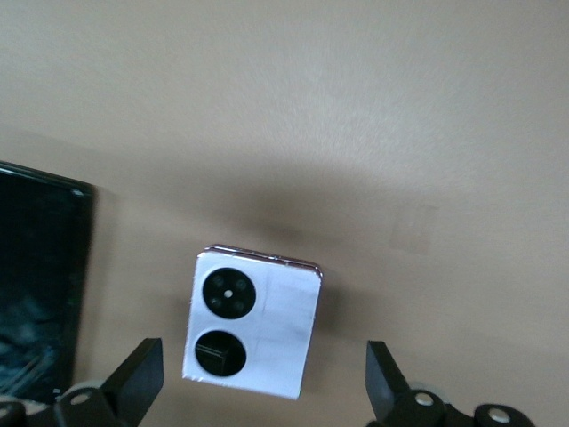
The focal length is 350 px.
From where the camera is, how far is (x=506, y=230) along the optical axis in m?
0.199

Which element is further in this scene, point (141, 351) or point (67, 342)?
point (67, 342)

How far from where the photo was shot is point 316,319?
0.712 ft

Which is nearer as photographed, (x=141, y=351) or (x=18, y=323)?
(x=141, y=351)

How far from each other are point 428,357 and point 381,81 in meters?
0.170

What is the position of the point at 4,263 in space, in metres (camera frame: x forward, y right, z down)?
(0.214, -0.177, 0.029)

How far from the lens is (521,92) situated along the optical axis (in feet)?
0.606

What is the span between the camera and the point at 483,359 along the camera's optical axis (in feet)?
0.703

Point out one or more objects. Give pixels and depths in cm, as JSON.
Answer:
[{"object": "slim black slab phone", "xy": [41, 294], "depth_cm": 21.7}, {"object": "lilac phone", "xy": [252, 324], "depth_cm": 19.8}]

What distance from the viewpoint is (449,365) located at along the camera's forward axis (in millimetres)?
217

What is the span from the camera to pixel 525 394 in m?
0.217

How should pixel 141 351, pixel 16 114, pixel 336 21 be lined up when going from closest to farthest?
pixel 141 351, pixel 336 21, pixel 16 114

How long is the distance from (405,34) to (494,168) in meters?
0.089

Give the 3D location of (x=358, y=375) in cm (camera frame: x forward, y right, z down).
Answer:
(22.2, 4.6, 10.3)

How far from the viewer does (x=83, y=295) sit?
0.736 feet

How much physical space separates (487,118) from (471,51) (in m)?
0.037

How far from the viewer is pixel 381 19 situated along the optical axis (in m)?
0.182
